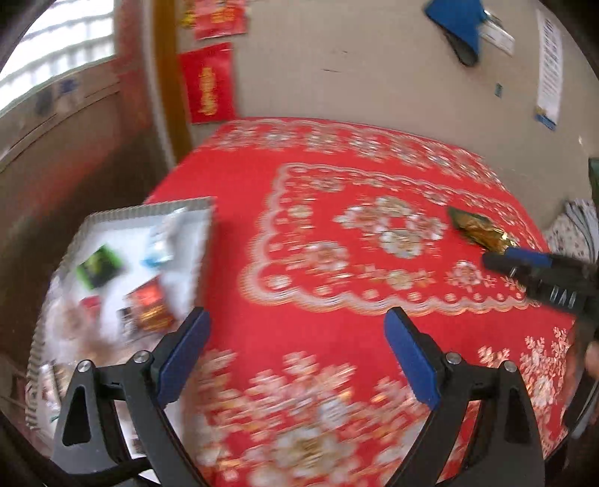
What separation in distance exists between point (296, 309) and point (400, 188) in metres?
0.282

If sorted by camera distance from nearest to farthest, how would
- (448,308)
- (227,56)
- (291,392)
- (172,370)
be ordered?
(172,370) → (291,392) → (448,308) → (227,56)

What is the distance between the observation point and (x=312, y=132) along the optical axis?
1.693ft

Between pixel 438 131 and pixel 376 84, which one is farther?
pixel 438 131

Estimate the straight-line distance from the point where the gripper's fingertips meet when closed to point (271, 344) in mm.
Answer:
79

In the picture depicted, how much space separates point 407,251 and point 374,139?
1.250 feet

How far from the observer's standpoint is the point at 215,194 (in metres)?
0.332

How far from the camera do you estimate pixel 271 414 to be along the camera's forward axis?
0.478 ft

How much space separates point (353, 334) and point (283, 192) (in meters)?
0.226

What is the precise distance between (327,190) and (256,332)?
23.6 cm

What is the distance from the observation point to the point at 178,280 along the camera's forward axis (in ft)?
0.733

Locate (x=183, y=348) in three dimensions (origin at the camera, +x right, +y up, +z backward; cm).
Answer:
(-4.6, -4.1, -7.9)

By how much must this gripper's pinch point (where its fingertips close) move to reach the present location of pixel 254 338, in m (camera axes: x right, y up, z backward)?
(-0.037, -0.046, -0.060)

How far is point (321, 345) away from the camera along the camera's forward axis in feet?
0.616

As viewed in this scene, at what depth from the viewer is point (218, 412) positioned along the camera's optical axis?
0.143m

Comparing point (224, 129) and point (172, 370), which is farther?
point (224, 129)

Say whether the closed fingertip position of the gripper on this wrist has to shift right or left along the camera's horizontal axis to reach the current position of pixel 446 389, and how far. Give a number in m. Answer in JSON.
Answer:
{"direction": "right", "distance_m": 0.049}

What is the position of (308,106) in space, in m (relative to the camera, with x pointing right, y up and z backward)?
(0.034, 0.410, -0.579)

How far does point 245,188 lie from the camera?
0.341 m

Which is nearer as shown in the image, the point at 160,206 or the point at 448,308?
the point at 448,308

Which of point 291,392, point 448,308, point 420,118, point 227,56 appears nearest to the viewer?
point 291,392

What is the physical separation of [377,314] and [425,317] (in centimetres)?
5.5

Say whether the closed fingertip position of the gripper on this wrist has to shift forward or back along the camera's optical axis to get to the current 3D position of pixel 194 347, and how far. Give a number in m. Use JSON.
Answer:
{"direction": "back", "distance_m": 0.040}

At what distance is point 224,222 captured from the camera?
29.0 cm

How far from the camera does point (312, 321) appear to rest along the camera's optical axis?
0.668 ft

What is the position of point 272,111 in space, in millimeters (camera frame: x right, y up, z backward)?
(-72, 404, -599)

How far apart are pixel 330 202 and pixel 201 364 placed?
260mm
